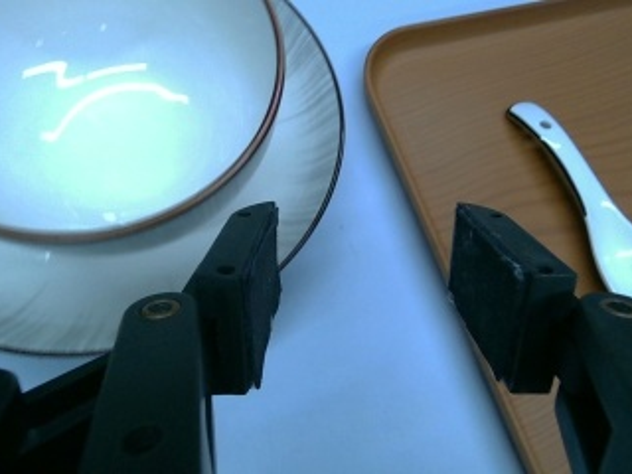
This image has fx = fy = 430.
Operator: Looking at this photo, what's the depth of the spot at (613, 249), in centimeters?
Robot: Around 19.2 centimeters
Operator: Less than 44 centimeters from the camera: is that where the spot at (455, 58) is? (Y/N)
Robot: Y
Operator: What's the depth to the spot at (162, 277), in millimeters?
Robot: Around 170 millimeters
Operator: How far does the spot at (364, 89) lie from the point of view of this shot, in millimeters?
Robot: Around 209 millimeters
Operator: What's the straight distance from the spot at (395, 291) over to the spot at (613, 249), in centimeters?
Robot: Around 10.5 centimeters
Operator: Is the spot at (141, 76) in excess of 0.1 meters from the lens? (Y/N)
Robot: Y
